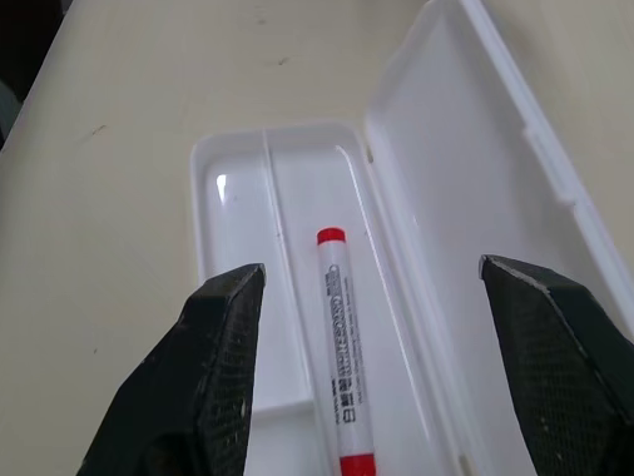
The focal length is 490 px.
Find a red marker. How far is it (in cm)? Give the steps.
Location: (348, 385)
Endpoints: (332, 379), (363, 375)
Apparent span = √((363 − 332)² + (379 − 375)²) = 31 px
True span ≈ 1.3 cm
Distance from the camera = focal length × true span / apparent span = 490 × 1.3 / 31 = 20.5 cm
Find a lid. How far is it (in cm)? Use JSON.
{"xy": [474, 174], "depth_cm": 18.0}
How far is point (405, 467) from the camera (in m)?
0.195
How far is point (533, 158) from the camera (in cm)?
14.5
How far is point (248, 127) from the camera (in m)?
0.276
